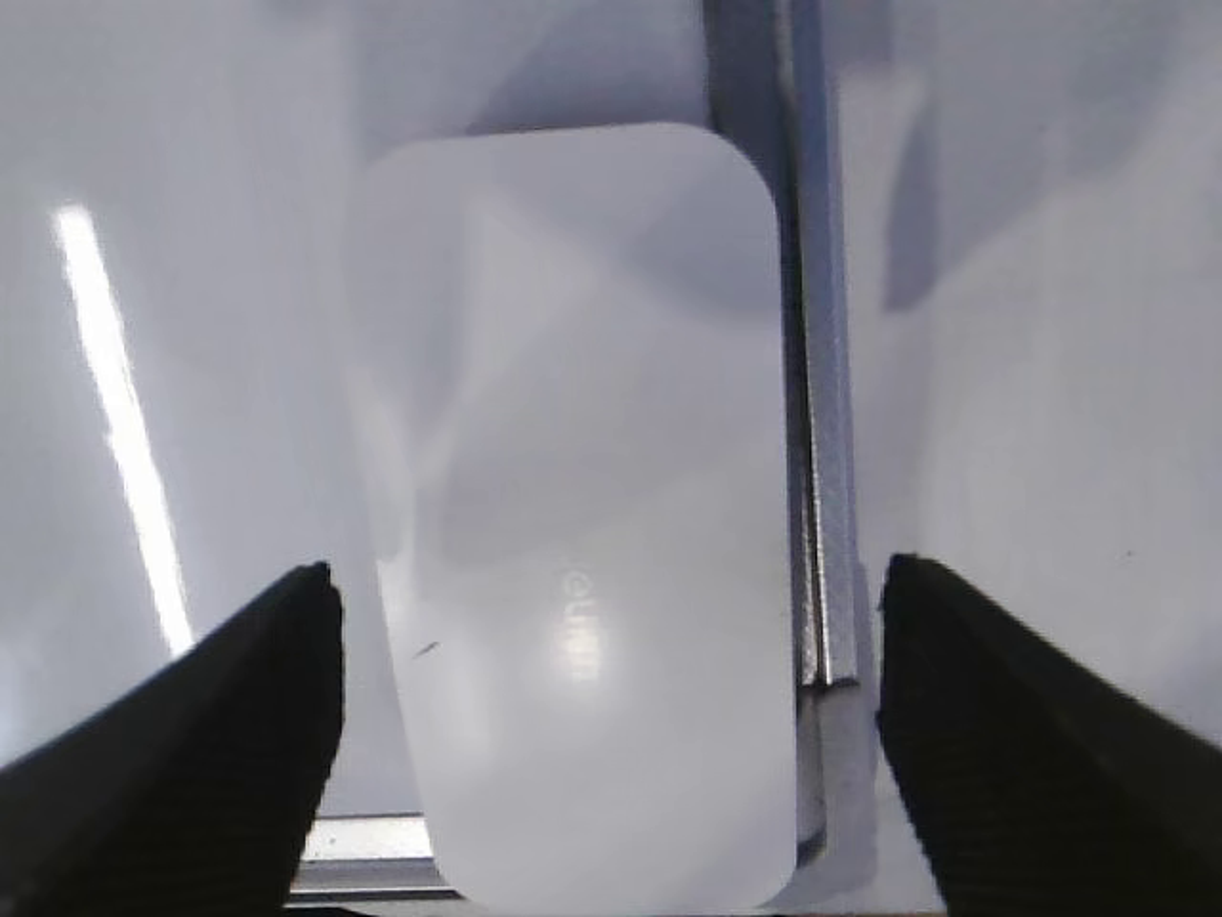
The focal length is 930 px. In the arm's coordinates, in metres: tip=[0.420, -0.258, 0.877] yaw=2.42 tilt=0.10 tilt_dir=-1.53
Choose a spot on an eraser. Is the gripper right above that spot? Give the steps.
Eraser: at (573, 514)
Spot straight below the gripper: (611, 560)
Offset right in the picture ≈ -0.006 m
Offset up in the picture ≈ 0.007 m
Picture right, in the arm's axes = (cos(yaw), sin(yaw)) = (cos(2.42), sin(2.42)) = (-0.751, 0.661)
Picture up, in the arm's axes = (-sin(yaw), cos(yaw)) = (-0.661, -0.751)
Move = offset right * picture right + offset up * picture up = -0.006 * (-0.751, 0.661) + 0.007 * (-0.661, -0.751) = (0.000, -0.009) m
Goal = tip + move = (0.420, -0.258) + (0.000, -0.009) = (0.420, -0.267) m
Distance to move = sqrt(0.000^2 + (-0.009)^2) = 0.009 m
Lined up (within 0.02 m)? 0.009 < 0.02, so yes
